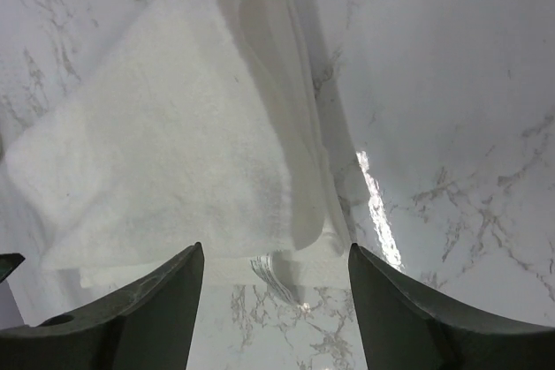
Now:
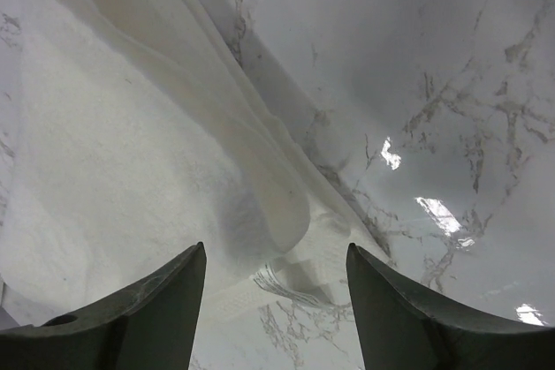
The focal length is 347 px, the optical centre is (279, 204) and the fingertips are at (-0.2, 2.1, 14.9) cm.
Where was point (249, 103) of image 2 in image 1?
[310, 129]
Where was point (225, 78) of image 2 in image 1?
[302, 105]
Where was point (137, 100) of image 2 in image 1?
[231, 90]
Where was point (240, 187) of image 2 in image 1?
[283, 188]
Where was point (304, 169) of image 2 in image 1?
[328, 194]
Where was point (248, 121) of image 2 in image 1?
[306, 143]
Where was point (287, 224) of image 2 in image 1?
[305, 228]
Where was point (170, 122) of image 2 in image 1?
[249, 117]
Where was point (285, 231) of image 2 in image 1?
[301, 234]
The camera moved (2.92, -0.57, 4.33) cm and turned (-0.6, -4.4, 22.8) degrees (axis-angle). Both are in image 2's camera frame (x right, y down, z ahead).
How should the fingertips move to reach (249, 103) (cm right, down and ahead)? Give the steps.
Same point in image 1: (310, 129)
Lens distortion: small
Without the rotation = (310, 129) rotated by (0.6, 4.4, -22.8) degrees = (304, 113)
Parallax in x = 304 - 249 = 55 px
Pixels from centre = 304 - 279 = 25 px
Depth = (focal length * move right - pixels from centre * move ahead) / parallax = (347 * 2.92 - 25 * 4.33) / 55 = (1013.24 - 108.25) / 55 = 904.99 / 55 = 16.5 cm
Right of the camera = (x - centre x) * depth / focal length = (249 - 279) * 16.5 / 347 = -1.4 cm
Down from the camera = (y - centre y) * depth / focal length = (103 - 204) * 16.5 / 347 = -4.8 cm
Offset = (right, down, depth) - fingertips = (-1.4, -4.8, 16.5) - (-0.2, 2.1, 14.9) = (-1.2, -6.9, 1.6) cm
If I closed now, would that point be between the fingertips? no
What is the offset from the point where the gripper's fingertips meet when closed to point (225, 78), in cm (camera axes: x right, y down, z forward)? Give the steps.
Same point in image 1: (302, 105)
Lens distortion: small
Without the rotation = (302, 105) rotated by (0.6, 4.4, -22.8) degrees = (287, 94)
Parallax in x = 287 - 225 = 62 px
Pixels from centre = 287 - 279 = 8 px
Depth = (focal length * move right - pixels from centre * move ahead) / parallax = (347 * 2.92 - 8 * 4.33) / 62 = (1013.24 - 34.64) / 62 = 978.6 / 62 = 15.8 cm
Right of the camera = (x - centre x) * depth / focal length = (225 - 279) * 15.8 / 347 = -2.5 cm
Down from the camera = (y - centre y) * depth / focal length = (78 - 204) * 15.8 / 347 = -5.7 cm
Offset = (right, down, depth) - fingertips = (-2.5, -5.7, 15.8) - (-0.2, 2.1, 14.9) = (-2.3, -7.8, 0.9) cm
If I closed now, would that point be between the fingertips? no
